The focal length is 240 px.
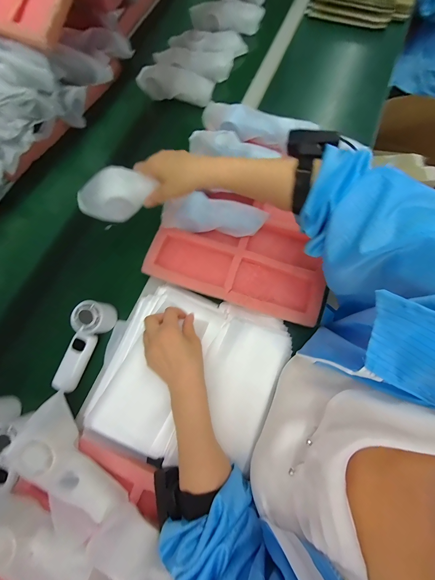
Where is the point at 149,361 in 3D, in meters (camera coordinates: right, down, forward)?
(-0.099, 0.105, 0.352)

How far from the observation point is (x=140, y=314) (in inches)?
17.53

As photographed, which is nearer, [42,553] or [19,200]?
[42,553]

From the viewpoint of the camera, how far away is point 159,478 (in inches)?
13.42

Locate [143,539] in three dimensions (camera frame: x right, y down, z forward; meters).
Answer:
(-0.095, 0.318, 0.308)

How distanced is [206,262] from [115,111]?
1.748ft

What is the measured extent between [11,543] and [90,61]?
35.43 inches

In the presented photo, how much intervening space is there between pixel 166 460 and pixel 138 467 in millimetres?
47

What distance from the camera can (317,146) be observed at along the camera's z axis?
326 millimetres

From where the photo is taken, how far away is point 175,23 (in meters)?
0.857

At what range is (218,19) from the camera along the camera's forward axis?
2.166 feet

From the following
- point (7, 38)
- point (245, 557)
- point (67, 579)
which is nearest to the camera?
point (245, 557)

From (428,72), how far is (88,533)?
1550 millimetres

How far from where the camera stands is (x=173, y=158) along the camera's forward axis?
344 mm

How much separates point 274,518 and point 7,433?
38.4cm

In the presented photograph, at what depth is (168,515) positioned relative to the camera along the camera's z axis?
30.7 cm

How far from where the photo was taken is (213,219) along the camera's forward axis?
1.459 ft

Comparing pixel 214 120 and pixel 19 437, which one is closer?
pixel 19 437

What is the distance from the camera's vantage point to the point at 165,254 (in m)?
0.464

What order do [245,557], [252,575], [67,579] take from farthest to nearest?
[67,579] > [245,557] > [252,575]

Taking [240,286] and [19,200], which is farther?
[19,200]

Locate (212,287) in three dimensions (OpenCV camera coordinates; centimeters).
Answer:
(-0.9, -0.4, 44.5)

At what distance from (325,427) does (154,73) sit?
0.826 m
